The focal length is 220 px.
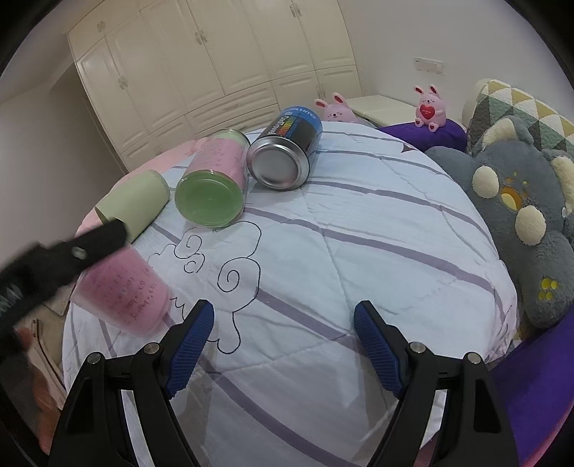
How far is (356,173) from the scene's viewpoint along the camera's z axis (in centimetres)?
20.8

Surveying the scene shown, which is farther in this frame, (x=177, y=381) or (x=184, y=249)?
(x=184, y=249)

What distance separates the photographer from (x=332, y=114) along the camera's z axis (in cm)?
52.1

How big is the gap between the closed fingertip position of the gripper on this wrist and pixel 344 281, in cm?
4.0

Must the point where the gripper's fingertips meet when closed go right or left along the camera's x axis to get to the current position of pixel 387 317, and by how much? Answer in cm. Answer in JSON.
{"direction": "right", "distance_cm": 5.6}

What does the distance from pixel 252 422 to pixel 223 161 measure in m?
0.200

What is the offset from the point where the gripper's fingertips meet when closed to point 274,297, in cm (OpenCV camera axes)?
(-0.6, -0.4, 1.0)

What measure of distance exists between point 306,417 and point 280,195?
19.1 centimetres

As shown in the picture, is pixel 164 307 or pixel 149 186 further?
pixel 149 186

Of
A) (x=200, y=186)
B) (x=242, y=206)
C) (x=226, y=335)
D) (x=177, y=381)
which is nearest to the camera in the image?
(x=177, y=381)

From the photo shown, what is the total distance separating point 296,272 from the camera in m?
0.148

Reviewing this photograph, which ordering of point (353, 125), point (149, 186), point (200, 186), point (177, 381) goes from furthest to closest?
point (353, 125), point (149, 186), point (200, 186), point (177, 381)

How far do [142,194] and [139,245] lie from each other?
6.7 centimetres

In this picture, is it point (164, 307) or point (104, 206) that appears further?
point (104, 206)

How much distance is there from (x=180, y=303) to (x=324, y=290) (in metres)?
0.111

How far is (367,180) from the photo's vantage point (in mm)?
195

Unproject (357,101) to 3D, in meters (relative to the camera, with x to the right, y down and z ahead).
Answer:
(0.526, -1.022, 1.262)

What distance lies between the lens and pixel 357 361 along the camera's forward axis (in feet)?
0.318

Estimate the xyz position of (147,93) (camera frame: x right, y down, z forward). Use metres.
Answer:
(-1.161, -1.314, 1.291)

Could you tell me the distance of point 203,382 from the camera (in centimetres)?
11.0

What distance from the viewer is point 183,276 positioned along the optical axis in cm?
17.9

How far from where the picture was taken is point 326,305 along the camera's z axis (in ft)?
0.410

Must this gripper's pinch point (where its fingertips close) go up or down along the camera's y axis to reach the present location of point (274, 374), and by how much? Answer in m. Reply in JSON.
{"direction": "down", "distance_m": 0.032}

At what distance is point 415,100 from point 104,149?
12.695 ft

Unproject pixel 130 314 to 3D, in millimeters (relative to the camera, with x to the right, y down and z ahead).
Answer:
(-105, 46, 121)

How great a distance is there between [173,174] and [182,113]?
164.9 cm

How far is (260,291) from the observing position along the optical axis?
0.478 ft
